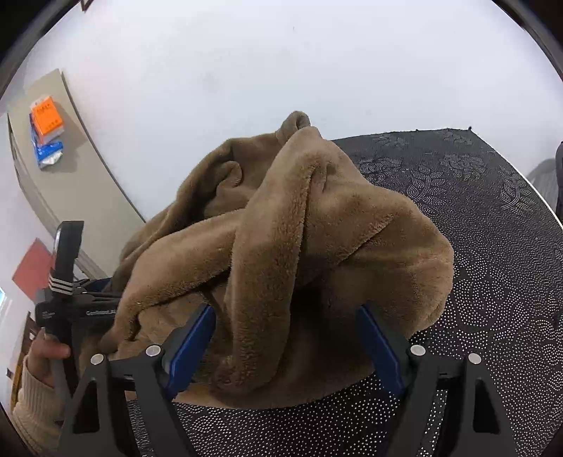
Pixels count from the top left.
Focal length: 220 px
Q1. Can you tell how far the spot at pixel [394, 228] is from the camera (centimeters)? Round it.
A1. Measured from the camera, the spot at pixel [394, 228] is 9cm away.

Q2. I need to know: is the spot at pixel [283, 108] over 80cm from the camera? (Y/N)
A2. N

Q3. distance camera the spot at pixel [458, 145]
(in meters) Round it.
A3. From where the picture was taken, the spot at pixel [458, 145] is about 0.24m away.

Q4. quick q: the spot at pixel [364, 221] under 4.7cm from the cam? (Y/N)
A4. N

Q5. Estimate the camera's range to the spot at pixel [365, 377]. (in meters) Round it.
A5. The camera sees the spot at pixel [365, 377] at a depth of 0.09m.

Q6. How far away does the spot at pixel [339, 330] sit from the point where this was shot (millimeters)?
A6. The distance between the lens and the spot at pixel [339, 330] is 99mm.

